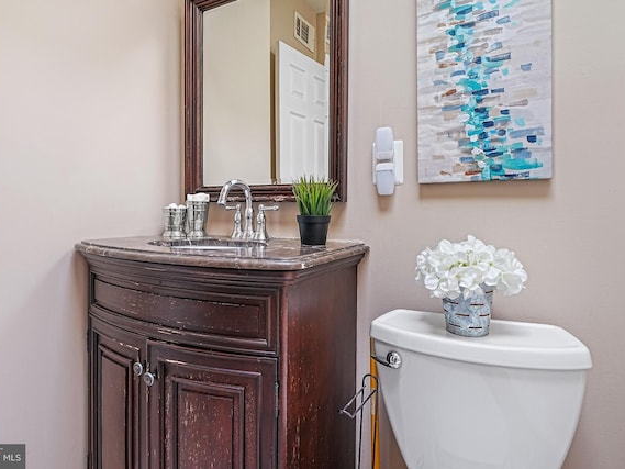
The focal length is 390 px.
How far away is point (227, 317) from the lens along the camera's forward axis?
0.85m

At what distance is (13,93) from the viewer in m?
1.07

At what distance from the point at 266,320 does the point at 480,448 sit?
497mm

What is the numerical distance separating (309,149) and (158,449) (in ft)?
3.08

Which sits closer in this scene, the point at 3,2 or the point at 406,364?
the point at 406,364

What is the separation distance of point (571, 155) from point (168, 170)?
131cm

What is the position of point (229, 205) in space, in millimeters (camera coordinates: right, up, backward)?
(-306, 104, -1420)

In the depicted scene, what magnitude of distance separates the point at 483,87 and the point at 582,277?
53 centimetres

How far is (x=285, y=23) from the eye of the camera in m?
1.32

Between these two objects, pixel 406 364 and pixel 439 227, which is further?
pixel 439 227

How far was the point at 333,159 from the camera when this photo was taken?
3.98 ft

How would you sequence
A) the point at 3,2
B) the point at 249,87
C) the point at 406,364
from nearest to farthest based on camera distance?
1. the point at 406,364
2. the point at 3,2
3. the point at 249,87

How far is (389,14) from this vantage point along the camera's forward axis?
115cm

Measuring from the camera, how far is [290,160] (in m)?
1.32

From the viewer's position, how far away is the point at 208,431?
867mm

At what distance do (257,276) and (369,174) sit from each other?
0.55 metres

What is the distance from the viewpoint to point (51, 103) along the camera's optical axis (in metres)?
1.15

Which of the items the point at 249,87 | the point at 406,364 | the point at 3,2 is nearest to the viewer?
the point at 406,364

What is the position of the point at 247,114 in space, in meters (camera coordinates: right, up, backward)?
(-0.24, 0.44, -1.43)

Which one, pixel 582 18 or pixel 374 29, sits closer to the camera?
pixel 582 18

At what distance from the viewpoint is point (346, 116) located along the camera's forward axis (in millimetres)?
1203

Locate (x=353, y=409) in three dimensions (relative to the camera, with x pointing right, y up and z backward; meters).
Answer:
(0.12, -0.52, -1.18)

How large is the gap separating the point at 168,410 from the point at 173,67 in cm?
124
